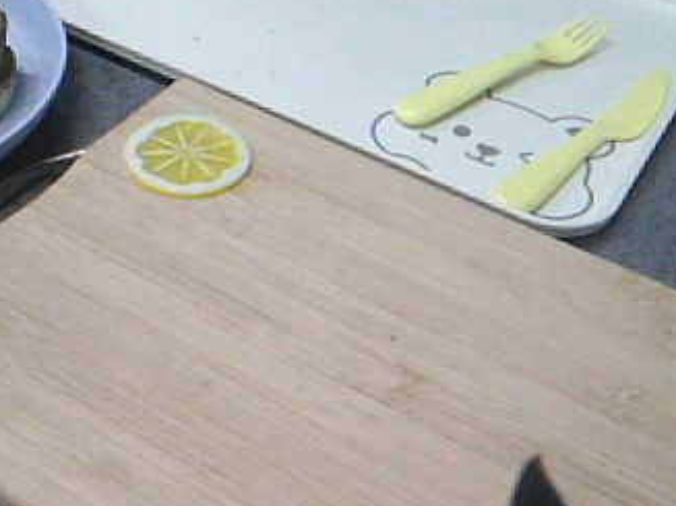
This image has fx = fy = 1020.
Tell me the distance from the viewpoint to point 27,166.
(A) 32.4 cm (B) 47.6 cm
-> B
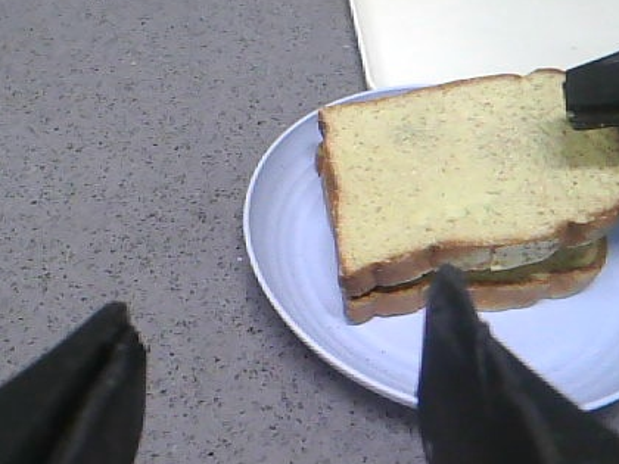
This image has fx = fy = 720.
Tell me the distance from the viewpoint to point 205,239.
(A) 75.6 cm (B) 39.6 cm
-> B
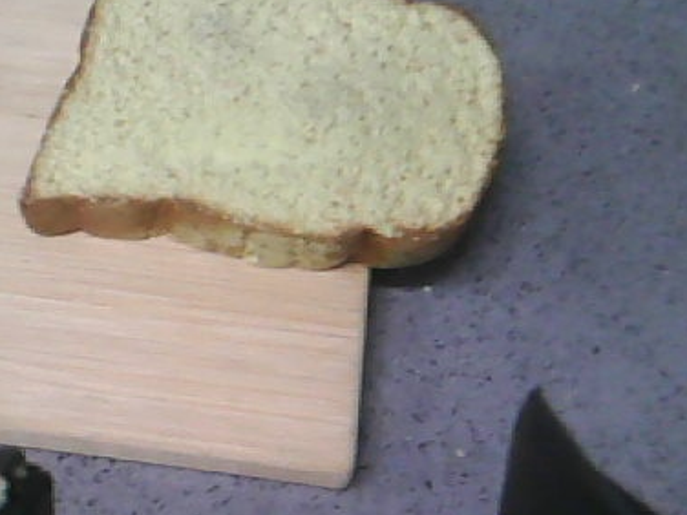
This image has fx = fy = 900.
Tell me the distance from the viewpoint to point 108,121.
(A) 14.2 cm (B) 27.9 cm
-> B
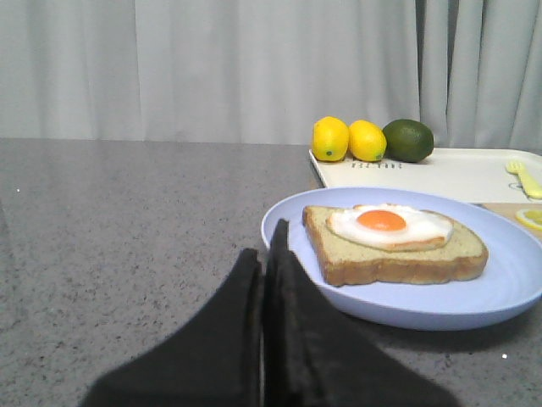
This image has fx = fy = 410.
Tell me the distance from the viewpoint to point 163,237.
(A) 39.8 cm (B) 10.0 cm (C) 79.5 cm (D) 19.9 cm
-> A
